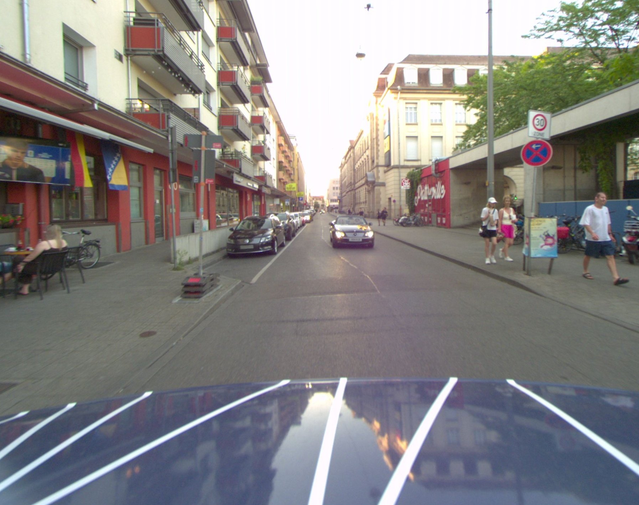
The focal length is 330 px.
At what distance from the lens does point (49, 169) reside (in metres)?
7.28

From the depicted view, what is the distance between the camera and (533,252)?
6681 mm

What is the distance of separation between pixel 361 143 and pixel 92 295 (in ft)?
219

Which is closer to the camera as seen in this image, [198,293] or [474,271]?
[198,293]

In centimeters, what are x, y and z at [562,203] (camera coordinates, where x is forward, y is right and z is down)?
(1336, 1075, -211)

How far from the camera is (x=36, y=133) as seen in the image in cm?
753

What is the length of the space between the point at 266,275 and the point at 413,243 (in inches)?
329

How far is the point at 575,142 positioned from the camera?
12.1 meters

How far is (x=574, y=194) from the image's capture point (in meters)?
13.3

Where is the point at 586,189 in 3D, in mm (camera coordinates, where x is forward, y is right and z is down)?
(13200, 11806, -2749)

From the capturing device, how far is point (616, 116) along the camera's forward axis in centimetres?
878

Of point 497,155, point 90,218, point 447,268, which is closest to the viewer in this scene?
point 447,268

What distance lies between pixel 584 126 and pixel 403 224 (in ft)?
57.2

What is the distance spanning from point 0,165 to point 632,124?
56.3 feet

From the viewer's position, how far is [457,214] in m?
22.0

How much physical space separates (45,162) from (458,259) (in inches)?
428

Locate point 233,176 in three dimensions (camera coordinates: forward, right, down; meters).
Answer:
(20.41, -5.28, -4.84)

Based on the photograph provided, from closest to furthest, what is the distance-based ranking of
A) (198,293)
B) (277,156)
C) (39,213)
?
(198,293), (39,213), (277,156)

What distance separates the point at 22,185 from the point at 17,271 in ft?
7.27

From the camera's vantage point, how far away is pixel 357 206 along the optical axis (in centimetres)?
7679

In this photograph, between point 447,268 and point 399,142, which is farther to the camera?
point 399,142

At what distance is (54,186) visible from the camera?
24.3 ft
